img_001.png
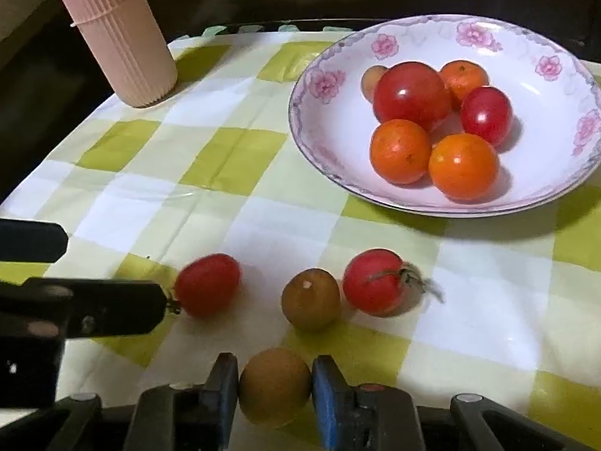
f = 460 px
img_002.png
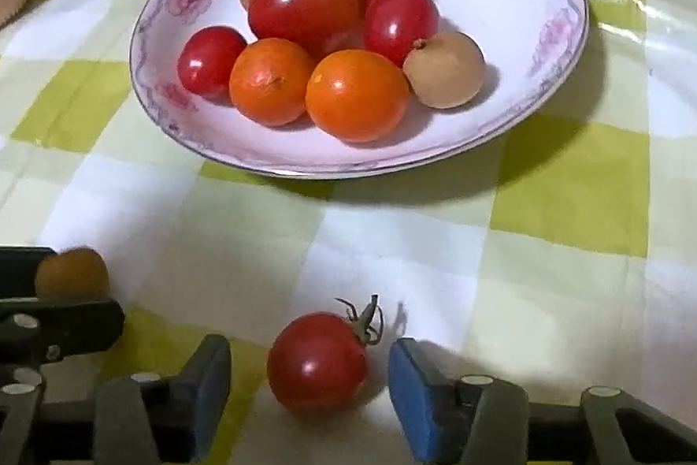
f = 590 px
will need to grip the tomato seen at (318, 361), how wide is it 0.026 m
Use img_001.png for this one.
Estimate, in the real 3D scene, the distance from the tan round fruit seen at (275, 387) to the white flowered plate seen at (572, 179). 0.154 m
